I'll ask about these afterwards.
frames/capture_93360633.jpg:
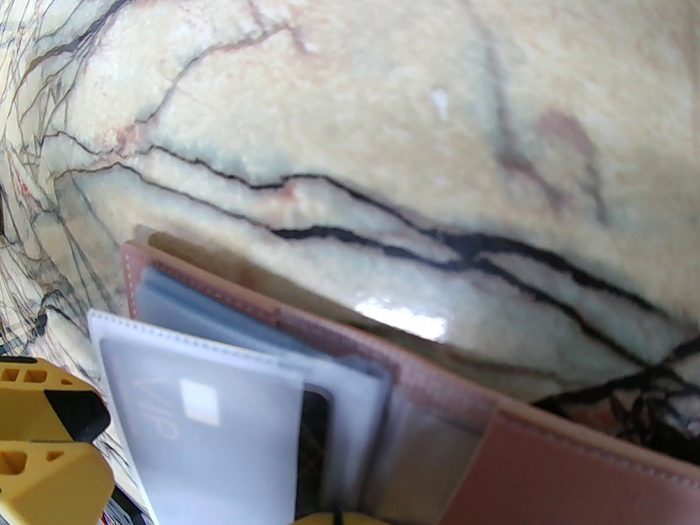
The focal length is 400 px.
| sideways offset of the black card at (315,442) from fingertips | Left by 0.3 in |
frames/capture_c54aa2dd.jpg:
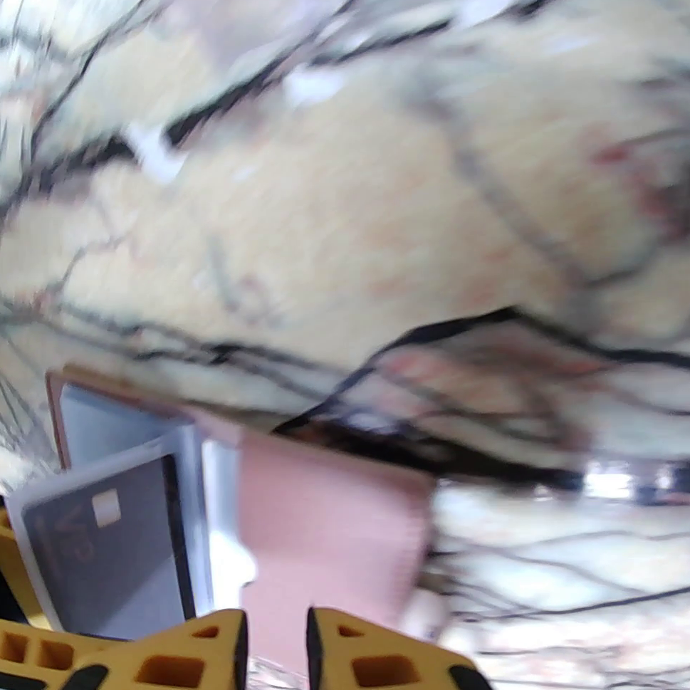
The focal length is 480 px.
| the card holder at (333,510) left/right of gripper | Right |
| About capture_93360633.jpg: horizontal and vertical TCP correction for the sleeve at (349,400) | Left by 0.0 in / up by 1.5 in |
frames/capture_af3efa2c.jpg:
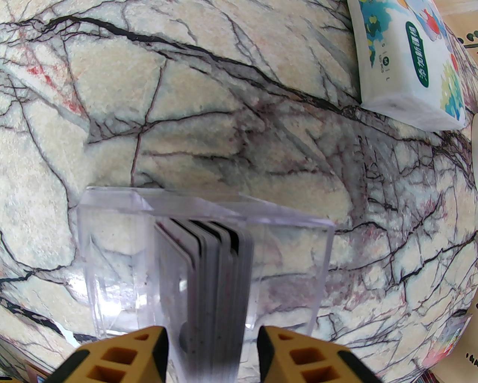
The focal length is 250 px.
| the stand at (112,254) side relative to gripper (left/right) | Left |
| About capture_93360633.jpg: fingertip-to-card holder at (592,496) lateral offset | Right by 1.5 in |
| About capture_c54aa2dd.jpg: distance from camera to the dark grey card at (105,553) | 5.1 in |
